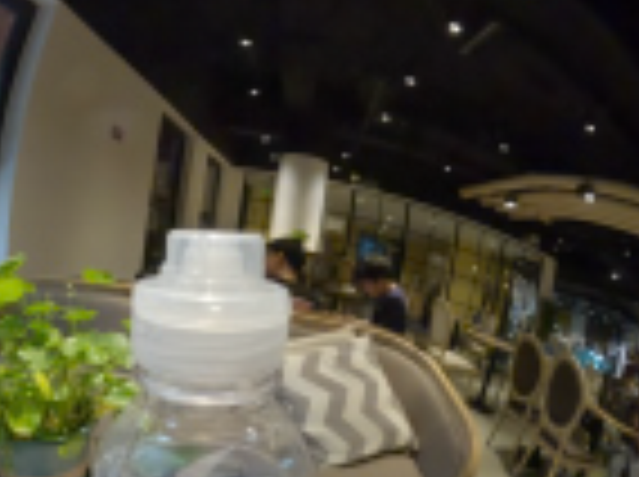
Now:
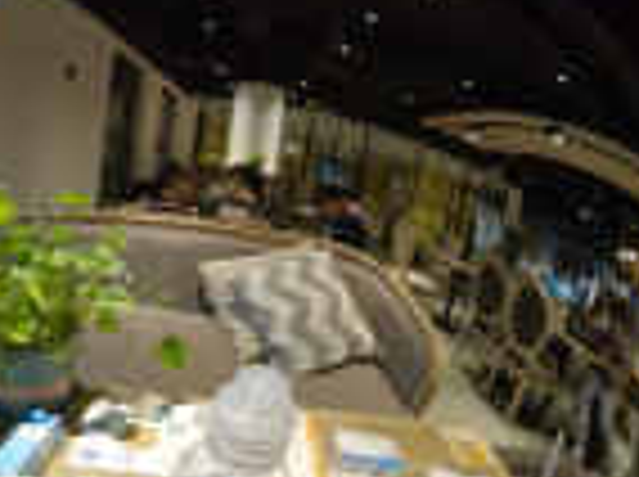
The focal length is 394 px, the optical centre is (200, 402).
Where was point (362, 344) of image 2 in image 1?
[398, 434]
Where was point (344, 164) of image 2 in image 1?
[384, 240]
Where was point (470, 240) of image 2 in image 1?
[506, 316]
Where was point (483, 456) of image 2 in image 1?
out of view
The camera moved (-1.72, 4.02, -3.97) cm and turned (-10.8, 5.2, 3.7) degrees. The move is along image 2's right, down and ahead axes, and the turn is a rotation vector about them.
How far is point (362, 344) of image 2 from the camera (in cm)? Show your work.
Same point in image 1: (398, 434)
Lens distortion: too large to triangulate
Depth ≈ 120.5 cm
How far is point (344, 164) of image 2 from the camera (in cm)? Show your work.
Same point in image 1: (384, 240)
Lens distortion: too large to triangulate
Depth ≈ 506.6 cm
